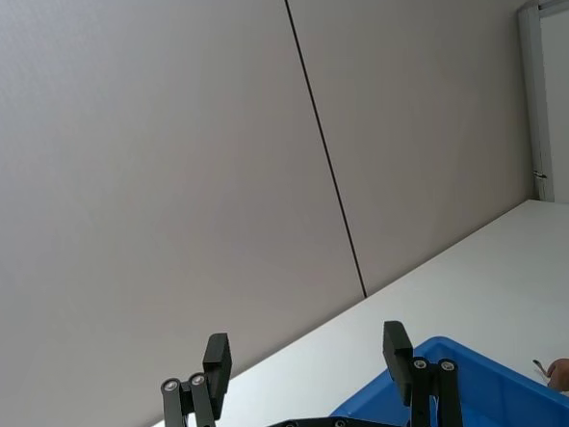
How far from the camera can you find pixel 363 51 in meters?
0.55

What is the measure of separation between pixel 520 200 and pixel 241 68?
61.9cm

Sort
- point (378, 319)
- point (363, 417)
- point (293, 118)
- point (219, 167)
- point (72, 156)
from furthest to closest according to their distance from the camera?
point (378, 319) → point (293, 118) → point (219, 167) → point (72, 156) → point (363, 417)

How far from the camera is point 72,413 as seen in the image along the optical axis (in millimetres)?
450

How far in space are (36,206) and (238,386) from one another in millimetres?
326

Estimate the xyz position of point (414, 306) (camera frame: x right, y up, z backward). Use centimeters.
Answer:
(19.2, -13.6, -55.3)

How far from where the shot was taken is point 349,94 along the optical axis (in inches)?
21.51

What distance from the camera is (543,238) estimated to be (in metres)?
0.61

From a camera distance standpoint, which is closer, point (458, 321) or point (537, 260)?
point (458, 321)

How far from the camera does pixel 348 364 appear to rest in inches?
19.00

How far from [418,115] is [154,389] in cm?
55.6

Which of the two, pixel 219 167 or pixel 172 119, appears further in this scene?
pixel 219 167

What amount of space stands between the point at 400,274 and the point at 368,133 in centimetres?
24.8

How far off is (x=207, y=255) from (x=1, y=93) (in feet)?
0.90

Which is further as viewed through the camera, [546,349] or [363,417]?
[546,349]

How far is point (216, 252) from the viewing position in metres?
0.50

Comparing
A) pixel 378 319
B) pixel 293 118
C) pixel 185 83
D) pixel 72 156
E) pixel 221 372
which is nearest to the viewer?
pixel 221 372

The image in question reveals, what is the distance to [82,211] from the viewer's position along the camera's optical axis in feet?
1.39

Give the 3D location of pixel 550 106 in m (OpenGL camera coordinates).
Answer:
(0.473, 0.191, -0.657)

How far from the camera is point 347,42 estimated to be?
0.53m

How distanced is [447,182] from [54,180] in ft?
1.93

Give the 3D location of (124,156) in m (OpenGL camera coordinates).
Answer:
(-0.181, 0.064, -0.433)

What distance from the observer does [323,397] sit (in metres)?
0.45
